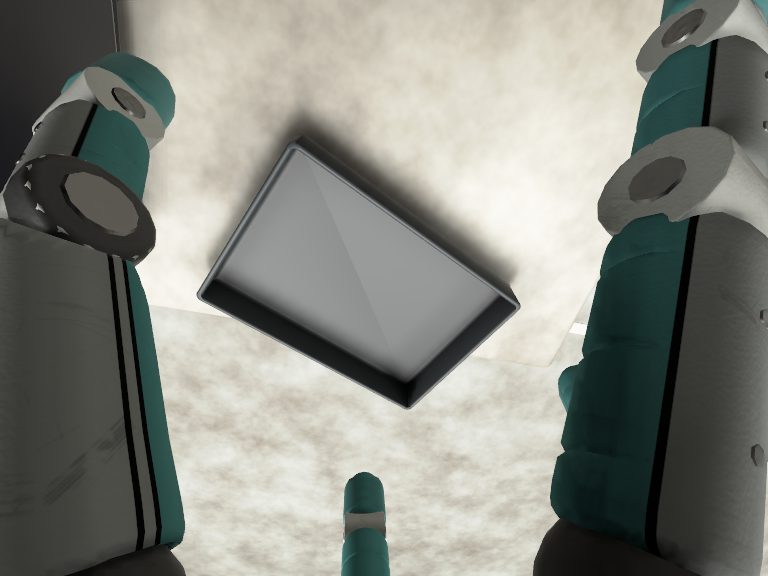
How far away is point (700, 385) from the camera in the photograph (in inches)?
1.59

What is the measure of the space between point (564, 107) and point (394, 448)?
6.074 ft

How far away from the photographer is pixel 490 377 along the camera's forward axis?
69.47 inches

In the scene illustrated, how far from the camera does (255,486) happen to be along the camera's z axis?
211.6 cm

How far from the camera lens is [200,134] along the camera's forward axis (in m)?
0.42

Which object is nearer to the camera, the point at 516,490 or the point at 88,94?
the point at 88,94

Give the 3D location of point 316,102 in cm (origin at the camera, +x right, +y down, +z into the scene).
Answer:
(-6.9, -18.9, 41.2)

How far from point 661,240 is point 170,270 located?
21.50 inches

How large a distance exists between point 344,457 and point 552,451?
3.410 ft

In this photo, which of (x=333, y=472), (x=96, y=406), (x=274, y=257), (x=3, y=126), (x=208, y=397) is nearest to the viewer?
(x=96, y=406)

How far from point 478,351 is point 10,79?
0.54m

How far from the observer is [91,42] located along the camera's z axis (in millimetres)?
320

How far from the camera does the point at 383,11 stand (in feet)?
1.23

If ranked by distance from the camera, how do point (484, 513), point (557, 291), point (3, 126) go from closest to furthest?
point (3, 126) → point (557, 291) → point (484, 513)

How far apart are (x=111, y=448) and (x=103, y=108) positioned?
0.06 metres

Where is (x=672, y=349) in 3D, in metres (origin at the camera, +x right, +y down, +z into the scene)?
(0.030, 0.007, 0.043)

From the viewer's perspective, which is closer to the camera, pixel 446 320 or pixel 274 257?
pixel 274 257

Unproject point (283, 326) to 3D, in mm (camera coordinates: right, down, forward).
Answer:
(-130, 50, 524)

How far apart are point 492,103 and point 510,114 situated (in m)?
0.02

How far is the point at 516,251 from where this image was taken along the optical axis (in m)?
0.50

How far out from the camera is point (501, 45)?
15.37 inches

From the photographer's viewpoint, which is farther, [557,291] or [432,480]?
[432,480]

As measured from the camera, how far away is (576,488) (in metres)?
0.04
